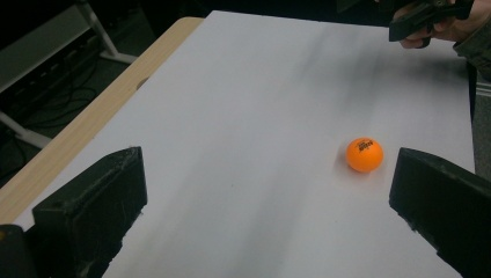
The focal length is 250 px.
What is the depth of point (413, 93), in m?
0.37
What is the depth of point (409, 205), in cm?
8.0
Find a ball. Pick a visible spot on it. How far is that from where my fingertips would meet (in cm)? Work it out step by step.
Where the fingertips would meet: at (266, 155), depth ~ 11.4 cm
Ball: at (365, 154), depth ~ 27.7 cm
Forward = object depth - fingertip depth = 27.7 - 11.4 = 16.3 cm
Right of the fingertips ~ 12.3 cm
Down from the fingertips ~ 1.0 cm
Total distance = sqrt(forward**2 + right**2 + down**2) = sqrt(16.3**2 + 12.3**2 + 1.0**2) = 20.4 cm
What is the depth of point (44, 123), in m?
1.48
